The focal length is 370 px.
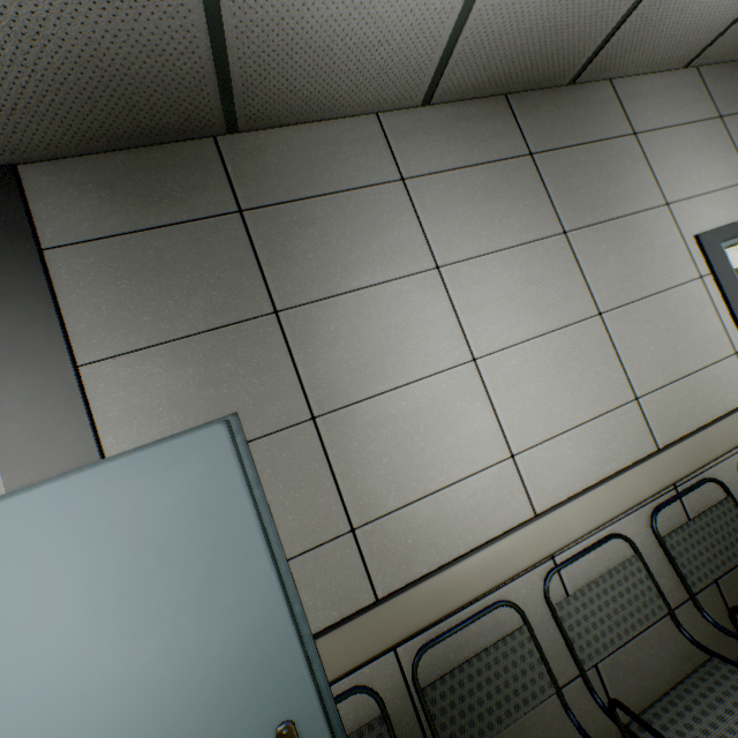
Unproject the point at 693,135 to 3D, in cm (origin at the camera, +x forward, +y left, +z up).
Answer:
(242, -213, 153)

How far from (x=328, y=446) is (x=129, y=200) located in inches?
52.2

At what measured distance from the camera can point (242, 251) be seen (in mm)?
1615

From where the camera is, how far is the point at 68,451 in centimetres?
132

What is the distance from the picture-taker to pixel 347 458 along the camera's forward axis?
157 cm

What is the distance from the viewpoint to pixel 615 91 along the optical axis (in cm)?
232

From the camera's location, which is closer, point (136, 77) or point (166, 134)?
point (136, 77)

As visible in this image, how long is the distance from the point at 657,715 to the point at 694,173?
9.53ft

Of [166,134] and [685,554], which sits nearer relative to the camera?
[166,134]

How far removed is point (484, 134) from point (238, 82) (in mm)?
1299

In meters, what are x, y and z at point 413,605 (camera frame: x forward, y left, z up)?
(1.48, -0.18, -0.95)

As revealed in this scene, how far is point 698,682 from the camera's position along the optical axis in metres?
1.44

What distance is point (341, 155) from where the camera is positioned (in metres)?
1.81

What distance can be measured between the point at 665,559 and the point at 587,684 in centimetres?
75

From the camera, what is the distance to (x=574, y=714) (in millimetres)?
1598

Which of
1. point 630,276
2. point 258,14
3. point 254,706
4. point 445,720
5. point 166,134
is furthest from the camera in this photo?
point 630,276

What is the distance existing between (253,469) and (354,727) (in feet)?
3.49

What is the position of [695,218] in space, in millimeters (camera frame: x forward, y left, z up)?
(2293, -2031, 935)

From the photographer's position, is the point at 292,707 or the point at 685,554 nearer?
the point at 292,707

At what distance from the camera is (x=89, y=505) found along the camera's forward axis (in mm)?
1179

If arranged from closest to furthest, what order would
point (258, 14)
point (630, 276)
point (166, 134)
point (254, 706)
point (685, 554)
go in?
1. point (254, 706)
2. point (258, 14)
3. point (166, 134)
4. point (685, 554)
5. point (630, 276)

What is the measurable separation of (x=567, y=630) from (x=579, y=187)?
7.38 ft

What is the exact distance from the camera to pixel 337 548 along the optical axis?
1.50m
